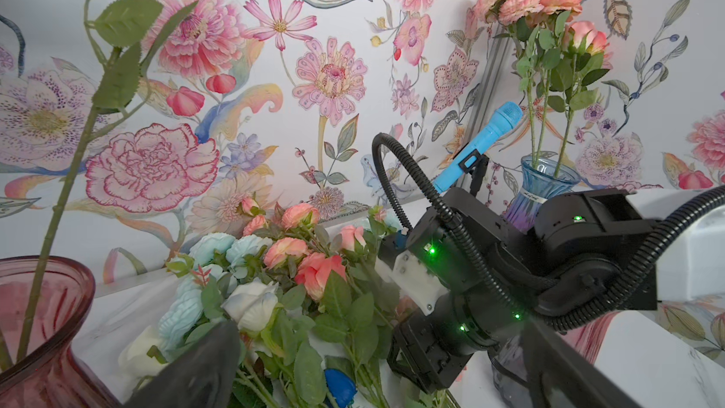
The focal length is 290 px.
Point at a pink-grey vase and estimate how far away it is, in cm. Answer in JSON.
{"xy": [48, 399], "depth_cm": 18.1}
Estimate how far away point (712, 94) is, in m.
0.514
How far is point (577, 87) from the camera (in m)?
0.541
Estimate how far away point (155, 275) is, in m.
0.453
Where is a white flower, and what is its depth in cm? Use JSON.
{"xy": [250, 303], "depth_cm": 33.9}
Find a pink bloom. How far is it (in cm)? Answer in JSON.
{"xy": [152, 168], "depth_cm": 41.6}
